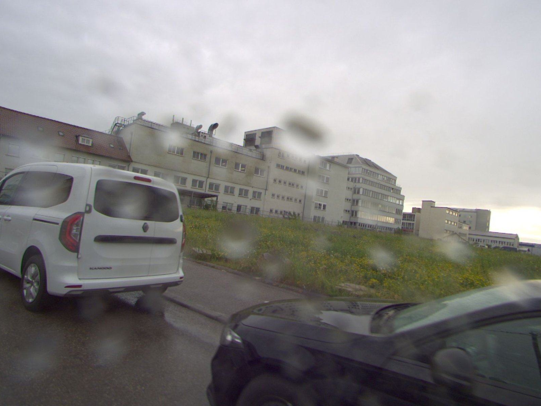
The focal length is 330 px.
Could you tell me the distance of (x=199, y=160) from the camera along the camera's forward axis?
61608 mm

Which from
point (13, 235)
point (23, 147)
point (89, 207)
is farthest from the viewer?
point (23, 147)

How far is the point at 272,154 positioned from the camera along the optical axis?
2888 inches

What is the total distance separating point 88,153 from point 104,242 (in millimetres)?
52594

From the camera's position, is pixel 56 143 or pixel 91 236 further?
pixel 56 143

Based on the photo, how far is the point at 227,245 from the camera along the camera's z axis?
1026 centimetres

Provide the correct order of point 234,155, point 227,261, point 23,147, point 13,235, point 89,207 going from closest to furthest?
point 89,207
point 13,235
point 227,261
point 23,147
point 234,155

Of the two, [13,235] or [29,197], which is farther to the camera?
[13,235]

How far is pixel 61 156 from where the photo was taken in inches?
1893

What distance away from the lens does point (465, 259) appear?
13.9m

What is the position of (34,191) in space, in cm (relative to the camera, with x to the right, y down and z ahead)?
(-305, -14, 447)

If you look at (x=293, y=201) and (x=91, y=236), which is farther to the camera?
(x=293, y=201)

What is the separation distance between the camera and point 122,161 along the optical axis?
53.1m

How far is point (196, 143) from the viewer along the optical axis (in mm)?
61272

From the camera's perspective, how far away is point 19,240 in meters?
4.46

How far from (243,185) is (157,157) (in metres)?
18.2

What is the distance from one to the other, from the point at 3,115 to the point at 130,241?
183 ft

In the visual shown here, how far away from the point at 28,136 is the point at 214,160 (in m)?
27.9

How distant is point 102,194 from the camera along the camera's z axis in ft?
13.4

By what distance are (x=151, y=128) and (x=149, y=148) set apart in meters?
3.94

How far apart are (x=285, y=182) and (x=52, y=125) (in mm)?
44406

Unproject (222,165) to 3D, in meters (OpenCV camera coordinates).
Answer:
(-10.00, -7.61, 70.88)

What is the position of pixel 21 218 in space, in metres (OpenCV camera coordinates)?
(-3.23, 0.19, 4.49)
